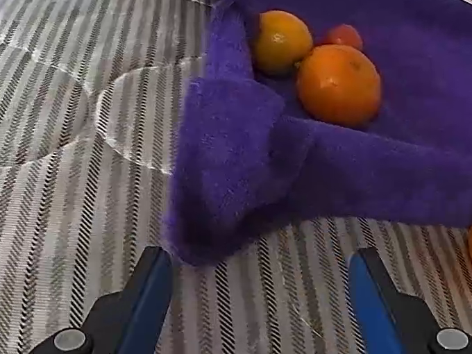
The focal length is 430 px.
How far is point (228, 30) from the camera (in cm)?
17.5
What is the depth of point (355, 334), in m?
0.137
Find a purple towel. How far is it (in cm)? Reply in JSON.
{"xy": [461, 141], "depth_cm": 23.0}
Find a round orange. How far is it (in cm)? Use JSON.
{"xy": [338, 78], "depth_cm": 18.6}
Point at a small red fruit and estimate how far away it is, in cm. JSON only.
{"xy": [342, 31], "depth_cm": 23.3}
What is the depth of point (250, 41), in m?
0.197
